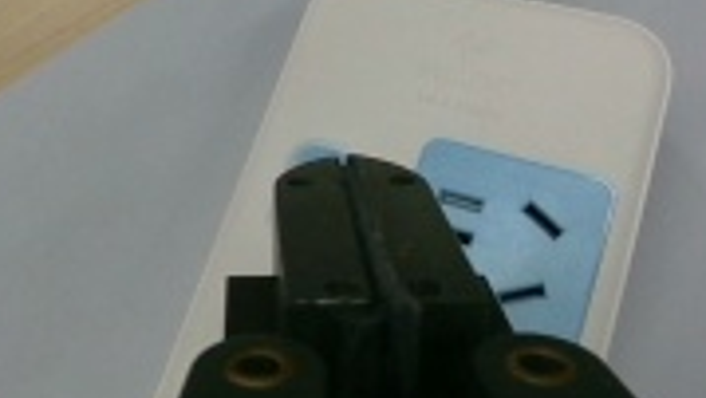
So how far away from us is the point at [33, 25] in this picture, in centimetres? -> around 24.2 centimetres
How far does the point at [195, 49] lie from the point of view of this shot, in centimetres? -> around 20.7 centimetres
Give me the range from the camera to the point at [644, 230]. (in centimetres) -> around 18.2 centimetres
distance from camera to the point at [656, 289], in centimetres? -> around 17.8 centimetres
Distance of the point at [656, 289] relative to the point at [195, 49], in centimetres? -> around 11.7 centimetres
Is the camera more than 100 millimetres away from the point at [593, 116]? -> yes
